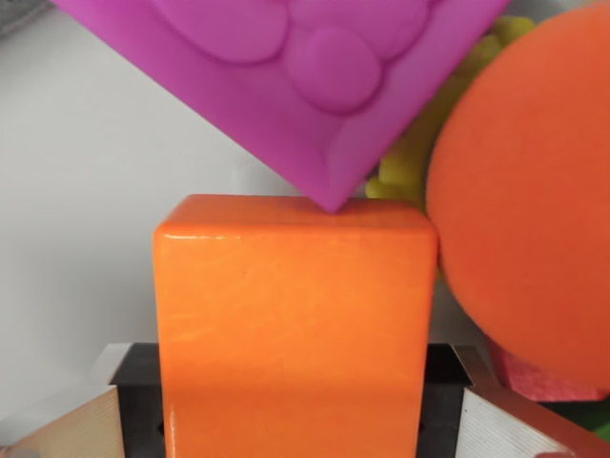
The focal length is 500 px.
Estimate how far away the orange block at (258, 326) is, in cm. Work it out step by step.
Actual size: about 4.2 cm
Opposite edges: (158, 326), (427, 326)
Size in pixels = 427 - 158 = 269 px
Depth = focal length * actual size / size in pixels = 500 * 4.2 / 269 = 7.8 cm
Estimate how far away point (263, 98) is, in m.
0.074
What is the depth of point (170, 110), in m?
0.126
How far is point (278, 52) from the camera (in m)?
0.072
